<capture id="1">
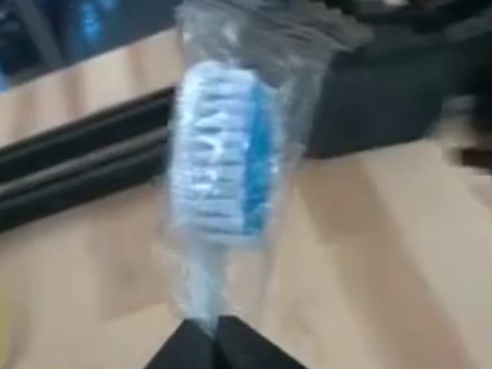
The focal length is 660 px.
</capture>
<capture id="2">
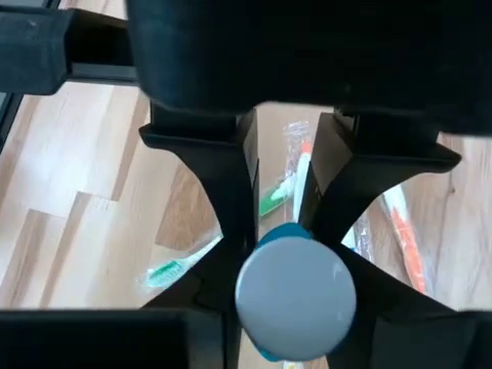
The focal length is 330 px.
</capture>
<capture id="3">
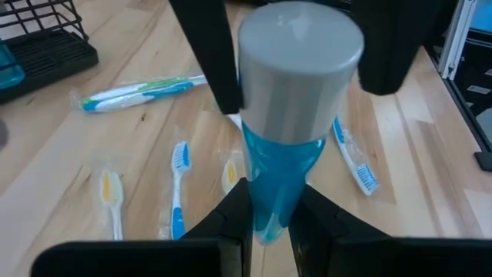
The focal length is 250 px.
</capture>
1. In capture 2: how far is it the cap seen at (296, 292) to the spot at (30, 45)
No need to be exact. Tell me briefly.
Best guess: 8 cm.
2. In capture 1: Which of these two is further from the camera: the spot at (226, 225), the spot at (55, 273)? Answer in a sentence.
The spot at (55, 273) is further away.
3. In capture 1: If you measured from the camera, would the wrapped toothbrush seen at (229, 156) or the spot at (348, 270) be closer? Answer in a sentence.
The closer one is the wrapped toothbrush seen at (229, 156).
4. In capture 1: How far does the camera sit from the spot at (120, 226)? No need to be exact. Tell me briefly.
Depth: 42 cm.
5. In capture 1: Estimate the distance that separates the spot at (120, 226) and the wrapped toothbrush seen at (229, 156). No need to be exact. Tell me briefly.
Straight line: 33 cm.
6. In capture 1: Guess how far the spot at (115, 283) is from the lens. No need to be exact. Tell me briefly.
39 cm.
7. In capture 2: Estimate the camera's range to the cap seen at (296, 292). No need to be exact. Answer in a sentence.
The camera is 7 cm from the cap seen at (296, 292).
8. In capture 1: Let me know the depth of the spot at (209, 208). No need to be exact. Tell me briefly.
About 11 cm from the camera.
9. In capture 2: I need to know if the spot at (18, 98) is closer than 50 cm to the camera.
Yes
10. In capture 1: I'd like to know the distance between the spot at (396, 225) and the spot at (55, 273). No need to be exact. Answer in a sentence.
That's roughly 21 cm.
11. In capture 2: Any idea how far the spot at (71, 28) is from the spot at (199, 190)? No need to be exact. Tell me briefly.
Approximately 20 cm.
